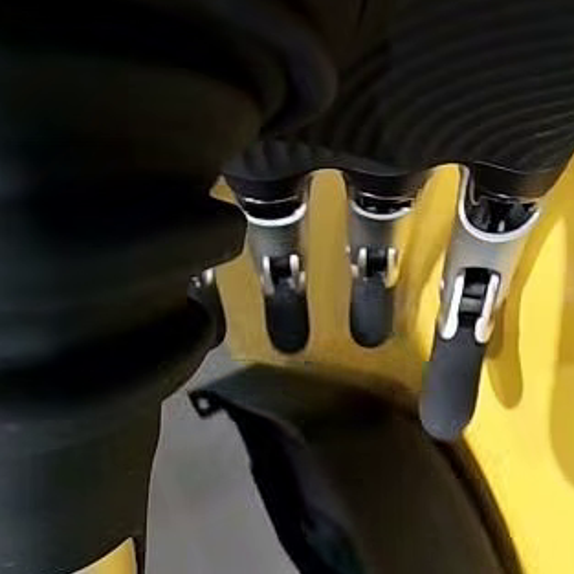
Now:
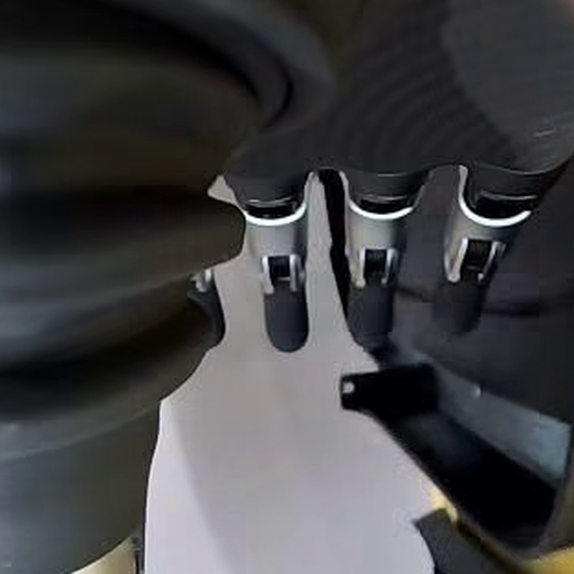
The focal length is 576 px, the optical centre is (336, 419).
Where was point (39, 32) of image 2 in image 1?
on the gripper
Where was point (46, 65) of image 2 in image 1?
on the gripper
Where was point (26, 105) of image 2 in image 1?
on the gripper
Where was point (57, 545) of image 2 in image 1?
on the gripper
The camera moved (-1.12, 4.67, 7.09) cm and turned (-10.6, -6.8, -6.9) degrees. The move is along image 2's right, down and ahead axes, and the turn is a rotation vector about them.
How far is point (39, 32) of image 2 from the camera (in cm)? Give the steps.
Match in image 1: it moves with the camera, so can't triangulate
Depth ≈ 3.9 cm
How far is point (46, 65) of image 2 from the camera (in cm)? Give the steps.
Match in image 1: it moves with the camera, so can't triangulate
Depth ≈ 4.0 cm
